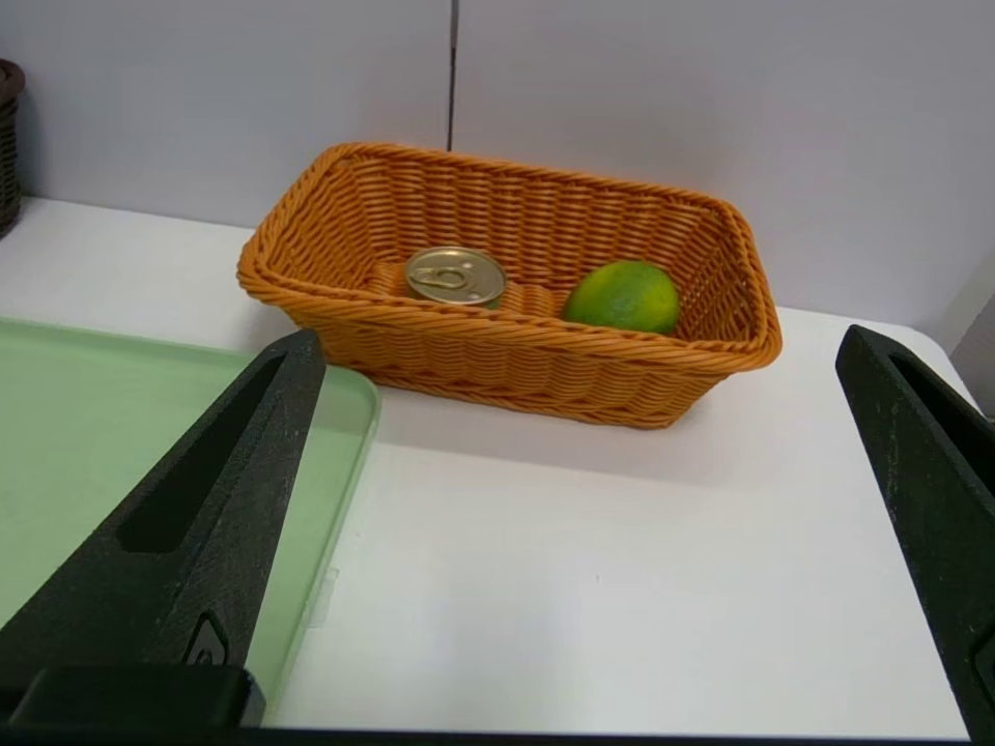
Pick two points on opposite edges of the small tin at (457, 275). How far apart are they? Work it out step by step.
Real size ~ 6.6 cm
Edges: (405, 268), (505, 282)
Size in the image = sqrt((505 - 405)**2 + (282 - 268)**2) = 101 px
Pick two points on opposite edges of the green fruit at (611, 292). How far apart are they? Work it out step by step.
Real size ~ 6.5 cm
Edges: (575, 289), (678, 300)
Size in the image = sqrt((678 - 575)**2 + (300 - 289)**2) = 104 px
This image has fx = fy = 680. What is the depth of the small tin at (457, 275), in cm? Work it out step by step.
Depth = focal length * real size / size in the image = 680 * 6.6 / 101 = 44.4 cm
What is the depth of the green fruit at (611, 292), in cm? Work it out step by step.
Depth = focal length * real size / size in the image = 680 * 6.5 / 104 = 42.5 cm
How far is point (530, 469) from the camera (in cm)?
40.0
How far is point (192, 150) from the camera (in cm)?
51.0
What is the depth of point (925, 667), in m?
0.327
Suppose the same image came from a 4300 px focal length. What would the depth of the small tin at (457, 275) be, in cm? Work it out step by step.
Depth = focal length * real size / size in the image = 4300 * 6.6 / 101 = 281.0 cm
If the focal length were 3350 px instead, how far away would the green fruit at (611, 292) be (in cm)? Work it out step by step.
Depth = focal length * real size / size in the image = 3350 * 6.5 / 104 = 209.4 cm
